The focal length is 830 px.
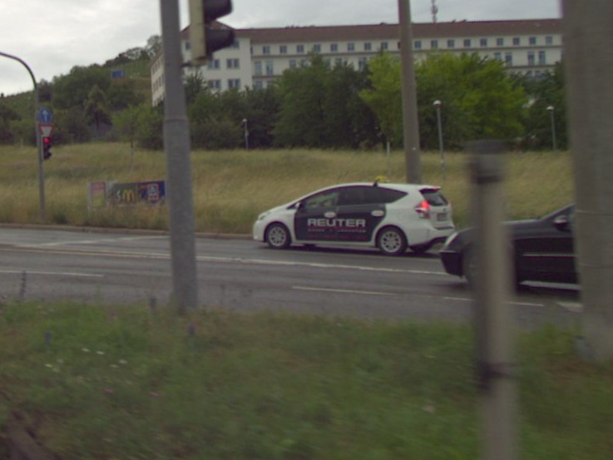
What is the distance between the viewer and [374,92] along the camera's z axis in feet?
139

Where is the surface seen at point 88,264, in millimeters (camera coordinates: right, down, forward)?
(-4577, 739, 17282)

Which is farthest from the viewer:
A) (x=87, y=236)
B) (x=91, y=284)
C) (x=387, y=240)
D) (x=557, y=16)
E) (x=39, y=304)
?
(x=87, y=236)

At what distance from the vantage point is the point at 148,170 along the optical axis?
58.1 metres

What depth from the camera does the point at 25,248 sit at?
74.4 ft

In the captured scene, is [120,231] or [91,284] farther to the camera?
[120,231]

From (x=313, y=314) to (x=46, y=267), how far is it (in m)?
7.94

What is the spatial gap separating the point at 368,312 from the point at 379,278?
5255mm

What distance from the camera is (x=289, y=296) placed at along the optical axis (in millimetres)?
11685

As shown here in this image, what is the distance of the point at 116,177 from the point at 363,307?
44464 millimetres

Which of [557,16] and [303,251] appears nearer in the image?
[557,16]

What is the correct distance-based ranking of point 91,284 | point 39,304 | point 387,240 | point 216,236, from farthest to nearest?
point 216,236 → point 387,240 → point 91,284 → point 39,304

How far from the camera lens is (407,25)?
73.9ft

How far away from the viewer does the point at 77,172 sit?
58319 millimetres

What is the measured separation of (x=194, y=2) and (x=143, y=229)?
1970 centimetres

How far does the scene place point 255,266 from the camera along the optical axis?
57.0ft

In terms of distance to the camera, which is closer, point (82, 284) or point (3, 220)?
point (82, 284)

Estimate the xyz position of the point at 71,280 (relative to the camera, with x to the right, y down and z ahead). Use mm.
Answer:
(-3833, 855, 13372)

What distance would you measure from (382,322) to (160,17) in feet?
13.7

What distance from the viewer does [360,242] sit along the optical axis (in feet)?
63.1

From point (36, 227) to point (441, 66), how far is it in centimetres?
4808

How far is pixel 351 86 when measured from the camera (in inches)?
3016

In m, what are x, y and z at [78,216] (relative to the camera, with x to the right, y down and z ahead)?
(-7.54, -0.36, 27.01)
